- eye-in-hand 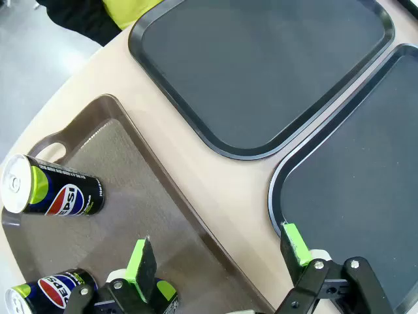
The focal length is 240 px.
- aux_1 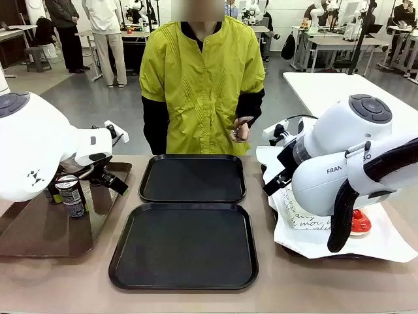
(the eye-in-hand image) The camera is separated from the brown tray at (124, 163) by 10.2 inches.
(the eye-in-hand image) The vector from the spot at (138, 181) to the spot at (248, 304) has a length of 7.2 inches.
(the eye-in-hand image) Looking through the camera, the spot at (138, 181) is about 10.0 inches away.
